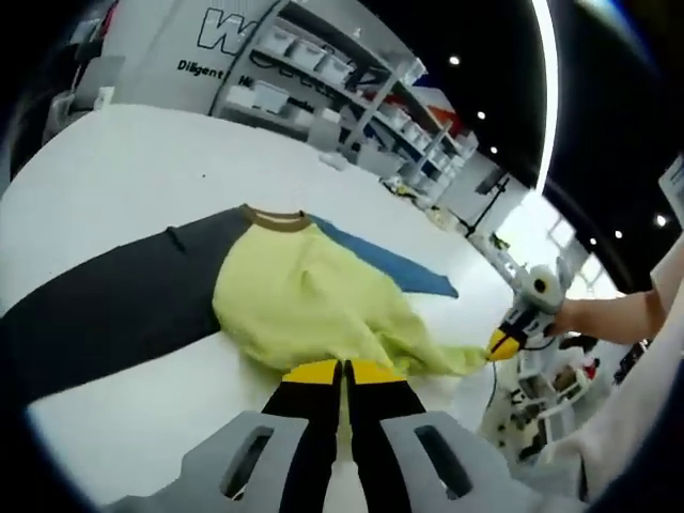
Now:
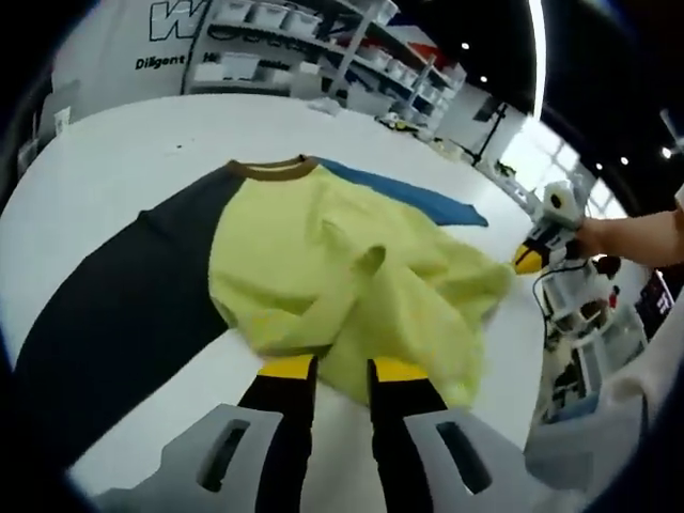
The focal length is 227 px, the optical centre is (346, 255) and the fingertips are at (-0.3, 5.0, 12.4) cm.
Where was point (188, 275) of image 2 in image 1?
[198, 288]
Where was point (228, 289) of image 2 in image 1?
[226, 306]
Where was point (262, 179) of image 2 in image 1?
[265, 226]
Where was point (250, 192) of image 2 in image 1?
[253, 237]
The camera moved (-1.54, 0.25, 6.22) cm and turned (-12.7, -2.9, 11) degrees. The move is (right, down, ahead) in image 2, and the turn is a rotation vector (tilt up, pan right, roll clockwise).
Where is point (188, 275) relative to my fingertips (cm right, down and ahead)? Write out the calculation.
Match in image 1: (198, 288)
Lens distortion: large, but it has little effect on this depth
Without the rotation = (198, 288) rotated by (12.7, 2.9, -11) degrees = (220, 263)
Disparity in x = 220 - 188 = 32 px
Pixels from centre = 220 - 346 = -126 px
Depth = (focal length * move right - pixels from centre * move ahead) / disparity = (227 * (-1.54) - (-126) * 6.22) / 32 = (-349.58 - (-783.72)) / 32 = 434.14 / 32 = 13.6 cm
Right of the camera: about -11.5 cm
Down from the camera: about 1.4 cm
From the fingertips = (right, down, depth) - fingertips = (-11.5, 1.4, 13.6) - (-0.3, 5.0, 12.4) = (-11.2, -3.6, 1.2) cm
If I closed now, would that point be between the fingertips? no
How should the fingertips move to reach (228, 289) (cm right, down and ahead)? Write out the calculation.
Match in image 1: (226, 306)
Lens distortion: too large to triangulate
Depth by eye: about 14.1 cm
Right of the camera: about -8.2 cm
Down from the camera: about 2.3 cm
From the fingertips = (right, down, depth) - fingertips = (-8.2, 2.3, 14.1) - (-0.3, 5.0, 12.4) = (-7.9, -2.7, 1.7) cm
If I closed now, would that point be between the fingertips? no
